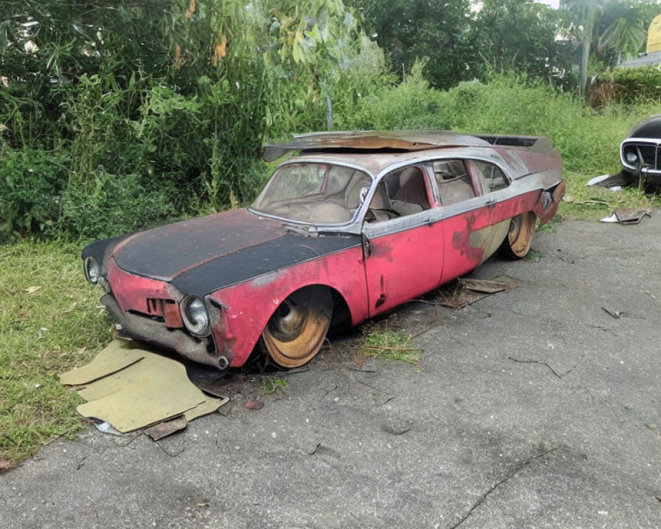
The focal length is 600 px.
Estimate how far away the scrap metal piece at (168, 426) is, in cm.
347.9
